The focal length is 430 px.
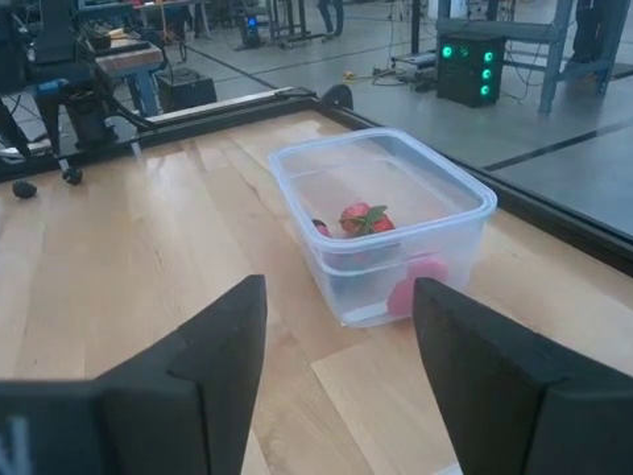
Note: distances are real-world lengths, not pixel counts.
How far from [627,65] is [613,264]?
4.838 meters

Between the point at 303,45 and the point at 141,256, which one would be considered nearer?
the point at 141,256

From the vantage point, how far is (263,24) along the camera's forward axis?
4907 mm

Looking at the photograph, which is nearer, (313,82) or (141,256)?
(141,256)

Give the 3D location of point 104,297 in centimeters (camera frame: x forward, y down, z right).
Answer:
(35.7, 5.1, -18.0)

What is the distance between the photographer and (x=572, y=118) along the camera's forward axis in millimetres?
3109

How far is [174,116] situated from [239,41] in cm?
485.2

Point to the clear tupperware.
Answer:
(387, 218)

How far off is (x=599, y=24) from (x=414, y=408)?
13.849 ft

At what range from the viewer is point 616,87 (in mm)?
3580

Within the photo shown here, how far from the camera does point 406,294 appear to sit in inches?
11.29

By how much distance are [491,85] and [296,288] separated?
358.5 cm

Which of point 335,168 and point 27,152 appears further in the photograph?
point 27,152

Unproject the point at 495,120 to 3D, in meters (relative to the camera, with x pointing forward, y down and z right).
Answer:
(3.214, -0.862, 1.314)

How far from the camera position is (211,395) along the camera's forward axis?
0.064 m

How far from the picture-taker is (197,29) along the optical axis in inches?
186.73

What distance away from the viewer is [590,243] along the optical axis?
1.190ft

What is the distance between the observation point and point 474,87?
343.2 cm
